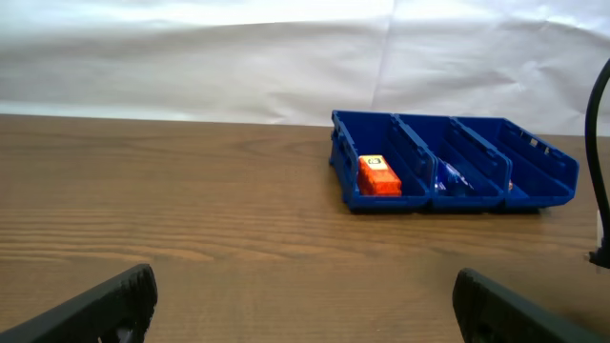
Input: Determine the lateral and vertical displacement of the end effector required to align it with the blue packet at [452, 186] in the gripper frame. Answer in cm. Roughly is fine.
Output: Right 19 centimetres; down 13 centimetres.
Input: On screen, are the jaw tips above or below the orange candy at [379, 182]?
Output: Below.
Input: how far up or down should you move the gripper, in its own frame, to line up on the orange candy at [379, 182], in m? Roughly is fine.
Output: Down 0.11 metres.
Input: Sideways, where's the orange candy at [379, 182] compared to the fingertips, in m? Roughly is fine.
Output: Right 0.08 metres.
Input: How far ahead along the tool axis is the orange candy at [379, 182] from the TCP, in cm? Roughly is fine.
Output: 28 centimetres.
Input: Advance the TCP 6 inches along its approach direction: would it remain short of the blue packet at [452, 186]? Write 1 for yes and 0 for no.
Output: 1
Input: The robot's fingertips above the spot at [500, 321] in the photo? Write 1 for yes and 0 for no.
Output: 1.
